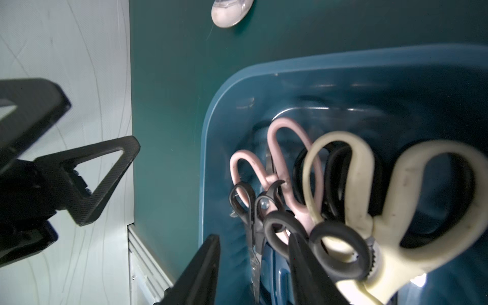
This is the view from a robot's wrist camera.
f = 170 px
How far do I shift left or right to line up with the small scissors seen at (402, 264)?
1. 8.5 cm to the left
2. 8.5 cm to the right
2. 8.5 cm to the right

